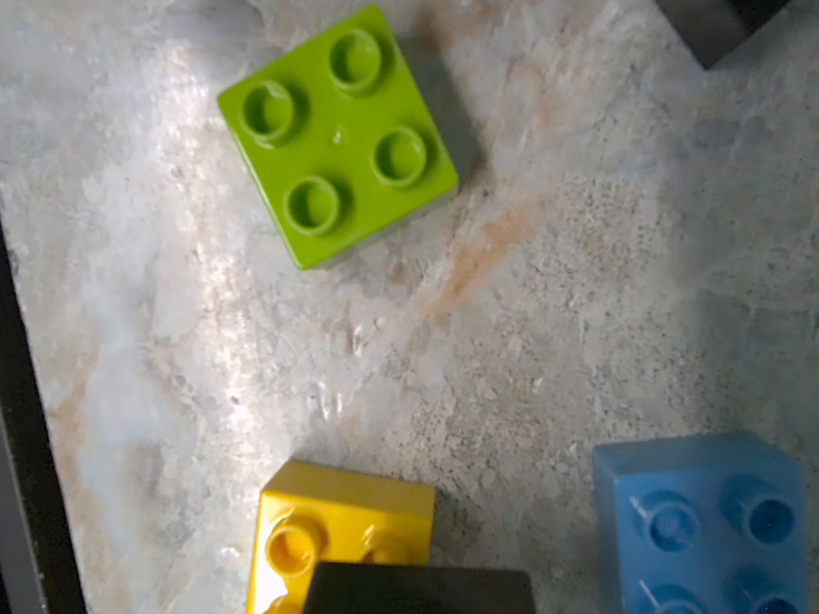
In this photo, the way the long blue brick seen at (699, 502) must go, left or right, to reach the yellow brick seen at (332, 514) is left.
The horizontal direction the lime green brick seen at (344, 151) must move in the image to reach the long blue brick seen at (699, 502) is right.
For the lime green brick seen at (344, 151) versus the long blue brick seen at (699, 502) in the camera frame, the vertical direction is up.
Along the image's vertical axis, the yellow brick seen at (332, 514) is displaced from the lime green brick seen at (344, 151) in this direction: down.
